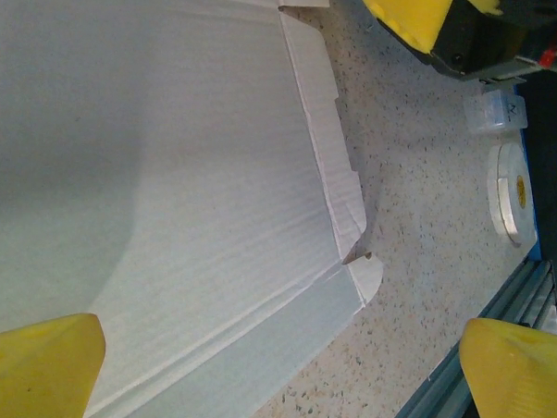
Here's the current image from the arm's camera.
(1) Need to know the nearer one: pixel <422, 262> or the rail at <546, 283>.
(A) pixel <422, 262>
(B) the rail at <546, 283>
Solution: A
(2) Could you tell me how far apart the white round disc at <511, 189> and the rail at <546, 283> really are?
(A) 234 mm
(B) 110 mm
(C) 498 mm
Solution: A
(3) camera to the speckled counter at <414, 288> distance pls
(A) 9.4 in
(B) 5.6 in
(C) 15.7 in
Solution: A
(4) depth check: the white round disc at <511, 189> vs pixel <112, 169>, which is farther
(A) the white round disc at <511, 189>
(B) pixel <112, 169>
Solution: A
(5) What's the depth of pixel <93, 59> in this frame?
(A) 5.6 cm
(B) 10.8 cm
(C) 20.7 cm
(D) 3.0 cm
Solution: B
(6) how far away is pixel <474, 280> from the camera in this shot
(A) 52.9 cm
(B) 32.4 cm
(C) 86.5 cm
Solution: B
